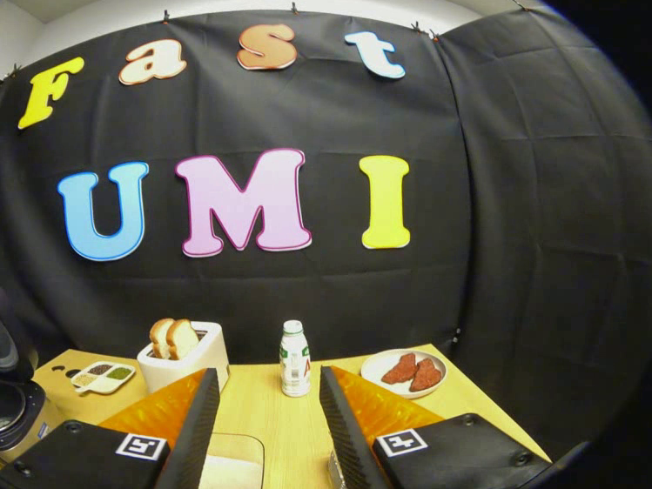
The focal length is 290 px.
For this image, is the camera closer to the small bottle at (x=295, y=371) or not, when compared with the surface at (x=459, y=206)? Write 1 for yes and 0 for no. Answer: 1
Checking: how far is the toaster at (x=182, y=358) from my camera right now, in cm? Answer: The camera is 42.9 cm from the toaster at (x=182, y=358).
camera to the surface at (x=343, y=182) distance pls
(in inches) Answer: Maybe 31.2 in.
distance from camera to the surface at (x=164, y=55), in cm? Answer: Around 62.0 cm.
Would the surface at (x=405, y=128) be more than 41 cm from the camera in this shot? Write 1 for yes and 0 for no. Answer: 1
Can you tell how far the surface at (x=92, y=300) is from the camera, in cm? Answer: The surface at (x=92, y=300) sits about 60.4 cm away.
